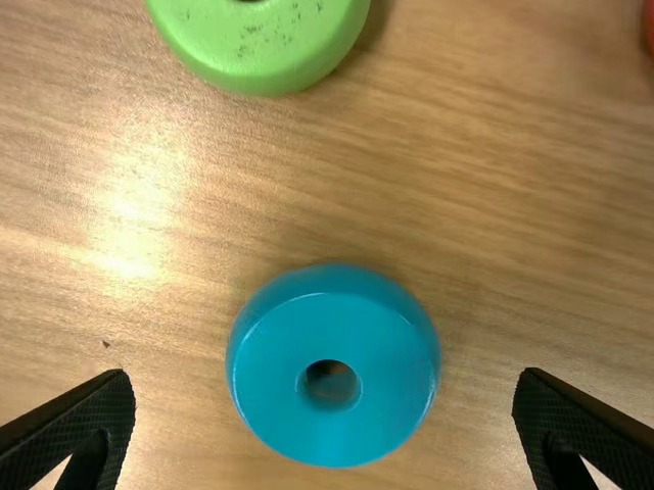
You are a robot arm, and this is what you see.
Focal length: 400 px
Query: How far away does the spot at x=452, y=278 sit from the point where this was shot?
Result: ~120 millimeters
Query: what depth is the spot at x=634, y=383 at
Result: ~126 millimeters
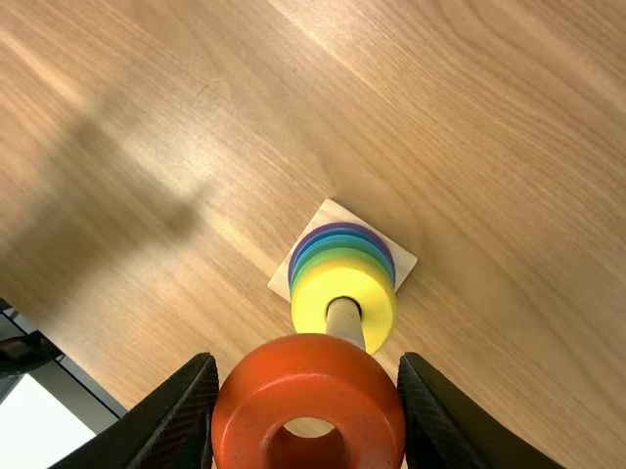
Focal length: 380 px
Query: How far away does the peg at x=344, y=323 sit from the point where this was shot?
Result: ~148 millimeters
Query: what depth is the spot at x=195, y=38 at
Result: ~305 millimeters
